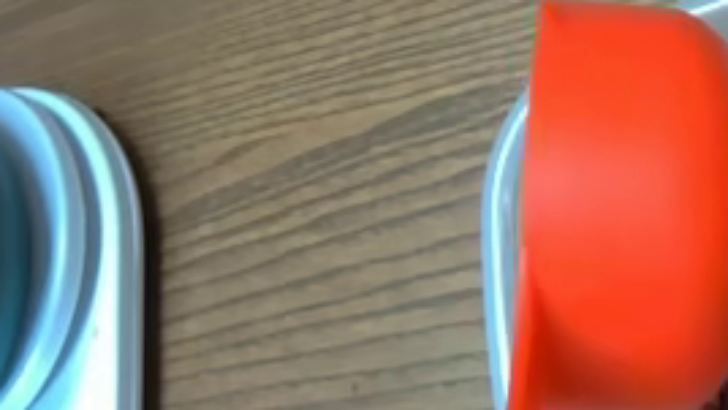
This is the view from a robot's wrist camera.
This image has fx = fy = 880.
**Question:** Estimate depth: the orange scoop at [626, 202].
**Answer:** 102 millimetres

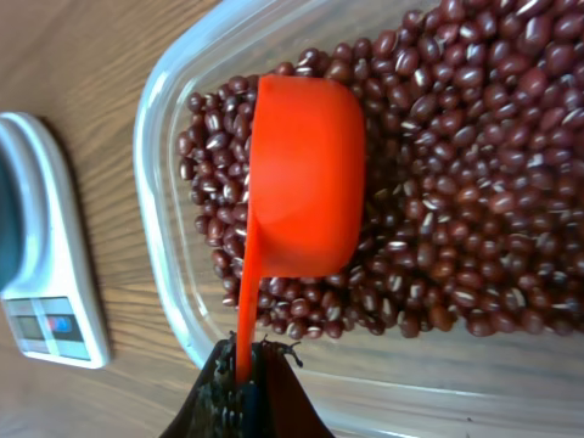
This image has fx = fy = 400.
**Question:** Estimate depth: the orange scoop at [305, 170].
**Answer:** 99 millimetres

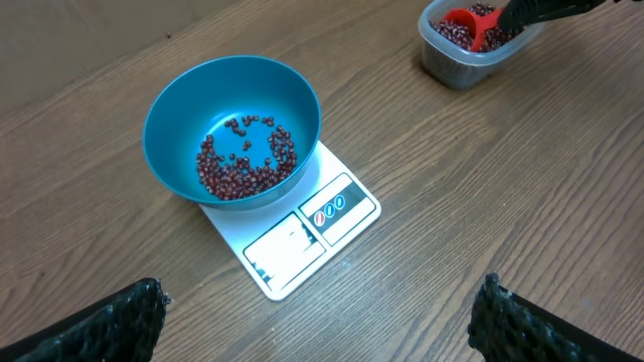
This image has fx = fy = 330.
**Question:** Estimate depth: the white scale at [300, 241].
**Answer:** 338 millimetres

